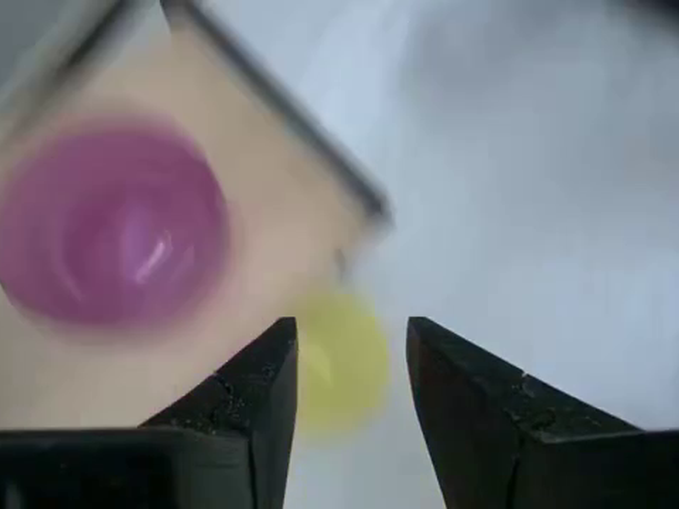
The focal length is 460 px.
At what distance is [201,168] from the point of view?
0.29 m

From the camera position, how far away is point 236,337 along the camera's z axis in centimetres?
27.6

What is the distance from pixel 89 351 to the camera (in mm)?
259

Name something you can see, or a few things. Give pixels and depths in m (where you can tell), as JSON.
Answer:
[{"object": "purple bowl", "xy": [111, 228]}, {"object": "yellow bowl", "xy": [343, 355], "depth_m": 0.483}]

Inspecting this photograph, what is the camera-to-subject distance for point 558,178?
1.715 ft

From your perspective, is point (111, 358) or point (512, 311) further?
point (512, 311)

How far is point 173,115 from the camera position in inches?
11.72

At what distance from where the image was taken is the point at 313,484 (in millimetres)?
455

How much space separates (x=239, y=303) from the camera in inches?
11.05

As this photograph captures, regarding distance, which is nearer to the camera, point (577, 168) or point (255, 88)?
point (255, 88)

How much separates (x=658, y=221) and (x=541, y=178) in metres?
0.14

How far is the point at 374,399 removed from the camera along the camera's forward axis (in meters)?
0.48

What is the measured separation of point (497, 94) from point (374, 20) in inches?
6.89

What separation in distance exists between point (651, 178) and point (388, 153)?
0.30 m

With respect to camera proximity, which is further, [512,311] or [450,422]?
[512,311]

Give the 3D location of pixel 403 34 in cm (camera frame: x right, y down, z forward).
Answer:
(7.4, -25.7, 54.1)

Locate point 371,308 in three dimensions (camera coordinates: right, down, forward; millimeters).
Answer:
(33, 58, 493)
